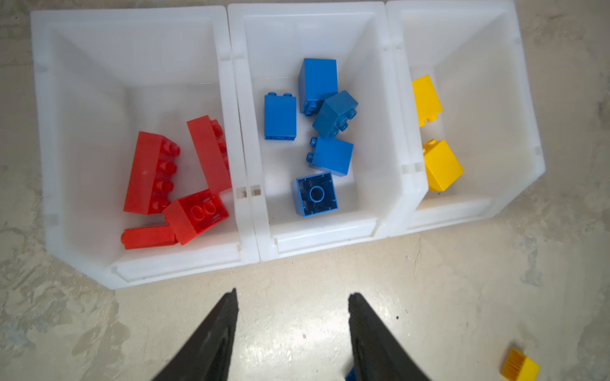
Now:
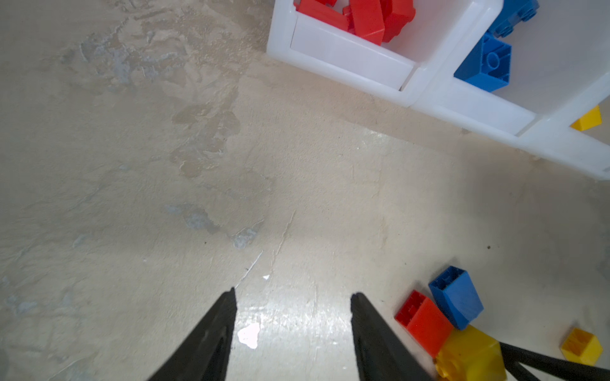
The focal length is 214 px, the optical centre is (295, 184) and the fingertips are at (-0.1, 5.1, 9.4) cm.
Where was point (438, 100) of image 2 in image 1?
[277, 252]
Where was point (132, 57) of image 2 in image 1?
[22, 322]
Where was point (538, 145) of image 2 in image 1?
[397, 233]
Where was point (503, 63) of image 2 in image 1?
[328, 190]
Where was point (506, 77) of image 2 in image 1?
[334, 204]
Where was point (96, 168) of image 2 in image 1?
out of view
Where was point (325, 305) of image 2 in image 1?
out of view
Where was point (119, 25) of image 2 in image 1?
[4, 301]
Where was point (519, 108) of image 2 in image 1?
[357, 223]
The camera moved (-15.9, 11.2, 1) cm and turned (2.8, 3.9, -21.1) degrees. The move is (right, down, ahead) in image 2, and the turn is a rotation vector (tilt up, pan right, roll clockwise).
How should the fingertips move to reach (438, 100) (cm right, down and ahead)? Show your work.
Match in image 1: (277, 252)
Lens distortion: small
With the camera's turn undone = (277, 252) rotated by (-2.8, -3.9, 21.1) degrees = (236, 250)
Disparity in x = 236 - 438 = -202 px
Pixels from centre = 236 - 295 = -59 px
Depth = (focal length · move right - pixels from centre · move ahead) / disparity = (214 · (-15.9) - (-59) · 1) / (-202) = (-3402.6 - (-59)) / (-202) = -3343.6 / (-202) = 16.6 cm
Right of the camera ≈ 11.2 cm
Down from the camera ≈ -6.1 cm
Offset = (right, down, depth) - fingertips = (11.2, -6.1, 16.6) - (-0.1, 5.1, 9.4) = (11.3, -11.2, 7.2) cm
Between the fingers? no
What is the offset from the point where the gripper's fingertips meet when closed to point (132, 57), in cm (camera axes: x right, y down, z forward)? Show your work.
Match in image 1: (22, 322)
Lens distortion: small
With the camera's turn undone = (22, 322) rotated by (-2.8, -3.9, 21.1) degrees = (-66, 226)
Disparity in x = -66 - 132 = -198 px
Pixels from centre = -66 - 295 = -361 px
Depth = (focal length · move right - pixels from centre · move ahead) / disparity = (214 · (-15.9) - (-361) · 1) / (-198) = (-3402.6 - (-361)) / (-198) = -3041.6 / (-198) = 15.4 cm
Right of the camera ≈ -11.8 cm
Down from the camera ≈ -8.6 cm
Offset = (right, down, depth) - fingertips = (-11.8, -8.6, 15.4) - (-0.1, 5.1, 9.4) = (-11.7, -13.7, 6.0) cm
Between the fingers? no
